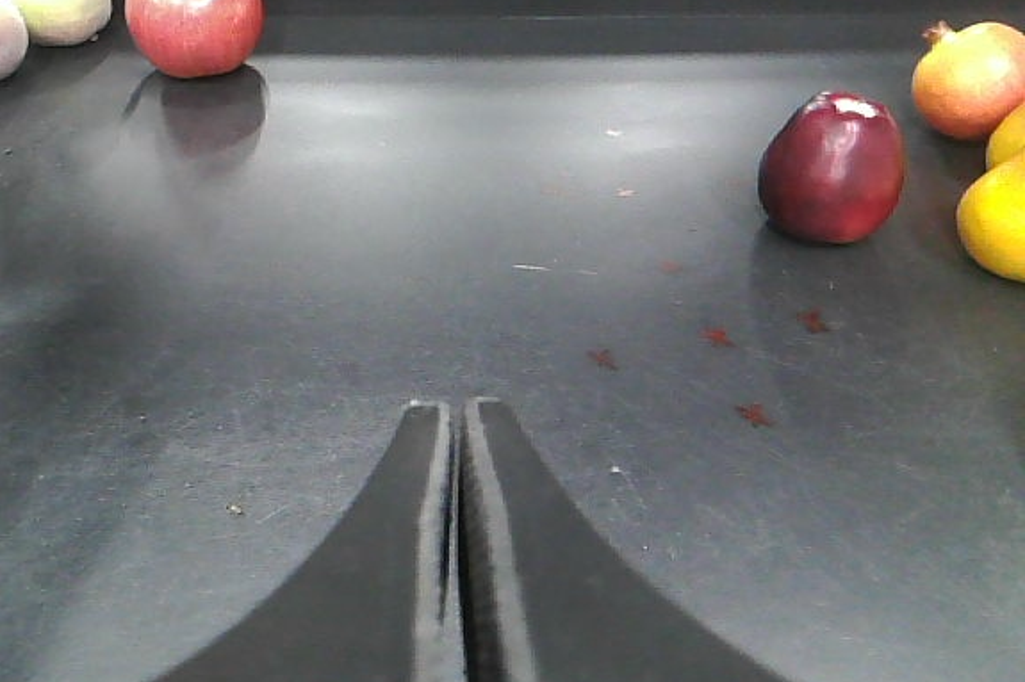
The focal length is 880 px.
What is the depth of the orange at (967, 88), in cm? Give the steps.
True span ≈ 7.5 cm
Endpoints: (967, 27), (967, 139)
Apparent span = 139 - 27 = 112 px
Depth = focal length · true span / apparent span = 880 · 7.5 / 112 = 58.9 cm
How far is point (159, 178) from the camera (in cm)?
58.9
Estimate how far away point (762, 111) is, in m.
0.676
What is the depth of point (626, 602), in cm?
7.2
